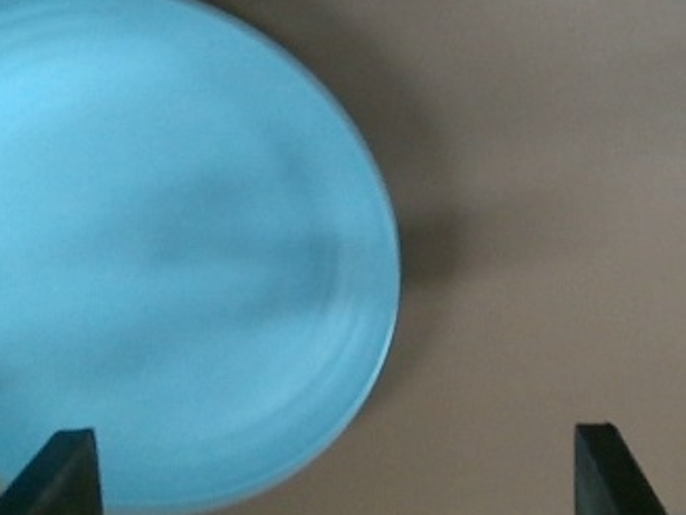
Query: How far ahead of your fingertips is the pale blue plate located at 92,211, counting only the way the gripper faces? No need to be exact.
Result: 5 in.
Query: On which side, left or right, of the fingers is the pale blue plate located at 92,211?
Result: Left.
